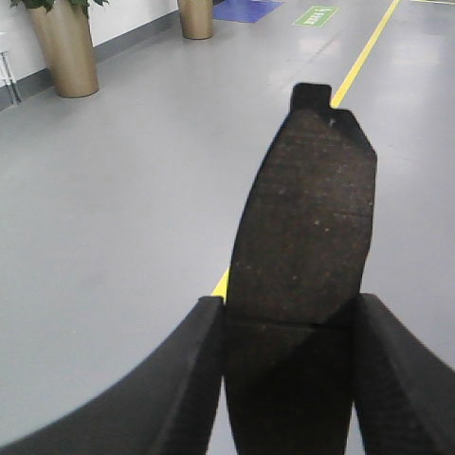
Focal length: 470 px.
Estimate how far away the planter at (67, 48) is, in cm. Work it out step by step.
Actual span ≈ 26.7 cm
Edge pixels: (44, 57), (91, 41)
Span in pixels = √((91 - 44)² + (57 - 41)²) = 50 px
Distance from the camera = focal length × actual span / span in pixels = 470 × 26.7 / 50 = 251.0 cm
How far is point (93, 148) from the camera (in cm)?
225.9
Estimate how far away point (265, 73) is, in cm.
314.3
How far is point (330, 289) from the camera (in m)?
0.12
